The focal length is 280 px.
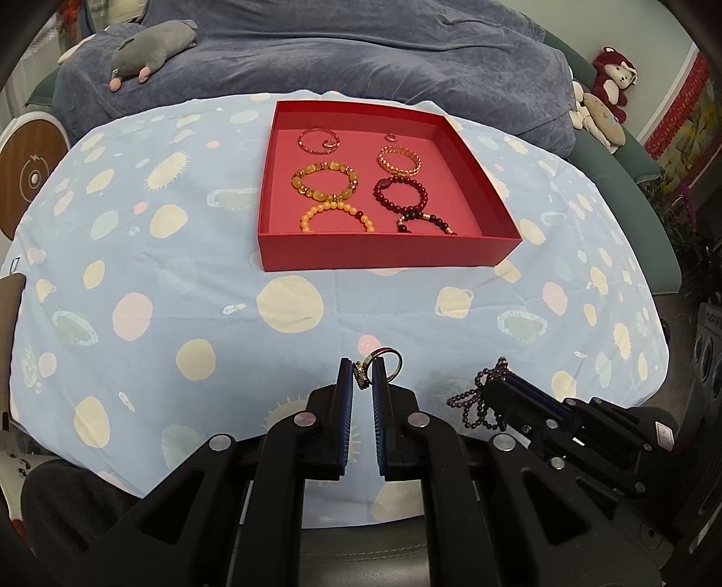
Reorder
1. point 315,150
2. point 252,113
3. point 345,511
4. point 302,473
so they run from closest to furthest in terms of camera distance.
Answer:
point 302,473 < point 345,511 < point 315,150 < point 252,113

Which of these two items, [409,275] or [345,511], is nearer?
[345,511]

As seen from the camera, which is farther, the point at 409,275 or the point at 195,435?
the point at 409,275

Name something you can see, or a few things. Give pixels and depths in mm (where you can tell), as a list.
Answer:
- red box (388, 253): 227 mm
- grey plush toy (154, 50)
- blue-covered sofa (361, 54): 687 mm

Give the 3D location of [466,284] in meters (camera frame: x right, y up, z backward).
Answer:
(0.103, 0.009, -0.258)

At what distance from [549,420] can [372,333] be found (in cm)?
14.6

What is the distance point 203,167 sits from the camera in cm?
27.0

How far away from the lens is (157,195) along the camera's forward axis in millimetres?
241

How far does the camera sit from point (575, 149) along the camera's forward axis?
34.91 inches

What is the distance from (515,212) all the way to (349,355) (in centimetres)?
30.6

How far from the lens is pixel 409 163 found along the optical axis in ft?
1.094

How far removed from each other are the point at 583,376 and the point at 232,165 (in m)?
0.480

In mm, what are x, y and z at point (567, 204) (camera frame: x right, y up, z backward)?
(390, 169, -399)

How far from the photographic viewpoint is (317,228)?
254 mm

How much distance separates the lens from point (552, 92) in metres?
0.817

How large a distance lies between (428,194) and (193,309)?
271 mm

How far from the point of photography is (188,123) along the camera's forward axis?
1.027 feet

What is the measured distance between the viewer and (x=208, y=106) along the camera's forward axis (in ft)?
1.125
